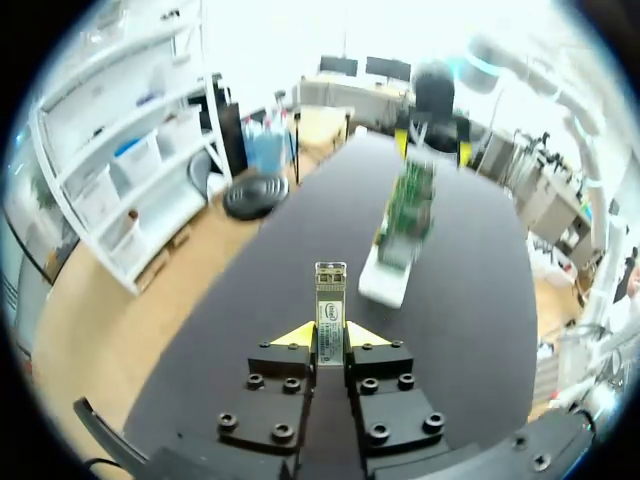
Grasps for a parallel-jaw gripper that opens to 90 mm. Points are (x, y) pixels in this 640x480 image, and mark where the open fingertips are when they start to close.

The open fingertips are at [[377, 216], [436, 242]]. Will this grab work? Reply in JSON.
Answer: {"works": true}

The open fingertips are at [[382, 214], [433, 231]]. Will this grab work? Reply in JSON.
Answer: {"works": true}

